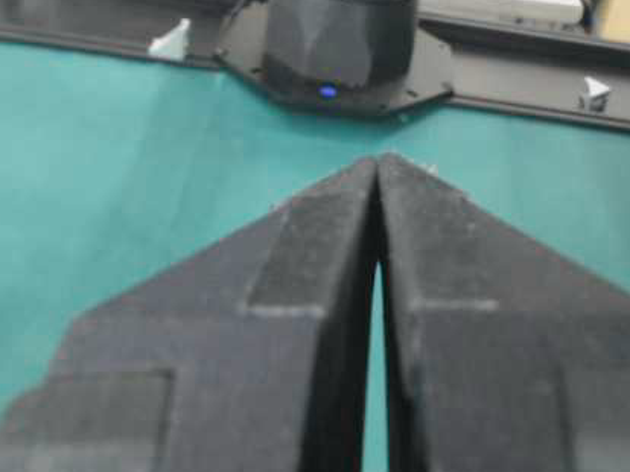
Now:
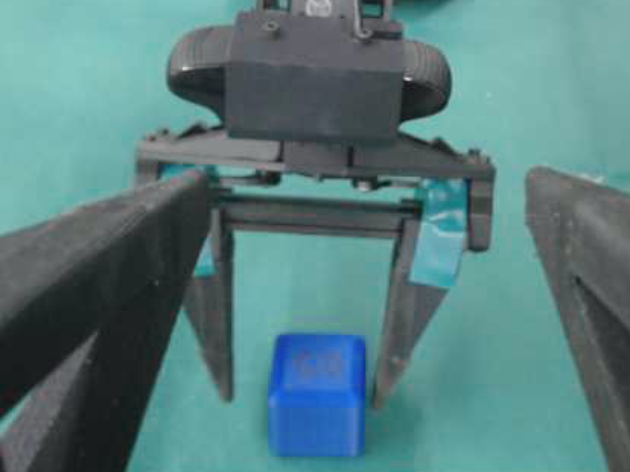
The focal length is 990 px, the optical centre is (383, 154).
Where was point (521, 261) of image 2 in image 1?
hidden
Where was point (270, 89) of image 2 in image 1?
moved
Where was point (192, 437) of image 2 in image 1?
out of view
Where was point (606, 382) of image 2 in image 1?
moved
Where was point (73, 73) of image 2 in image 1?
[35, 159]
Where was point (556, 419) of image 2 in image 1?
out of view
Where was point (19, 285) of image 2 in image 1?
on the gripper
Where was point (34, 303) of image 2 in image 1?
on the gripper
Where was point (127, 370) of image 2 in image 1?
on the gripper
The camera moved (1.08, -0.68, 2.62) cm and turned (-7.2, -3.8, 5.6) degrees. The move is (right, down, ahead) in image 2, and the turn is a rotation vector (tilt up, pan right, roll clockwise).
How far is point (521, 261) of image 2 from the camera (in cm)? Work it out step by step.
Match in image 1: hidden, so can't triangulate
Estimated depth ≈ 52.4 cm
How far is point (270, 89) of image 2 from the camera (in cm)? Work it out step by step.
Match in image 1: it moved, so can't triangulate
Estimated depth ≈ 29.8 cm
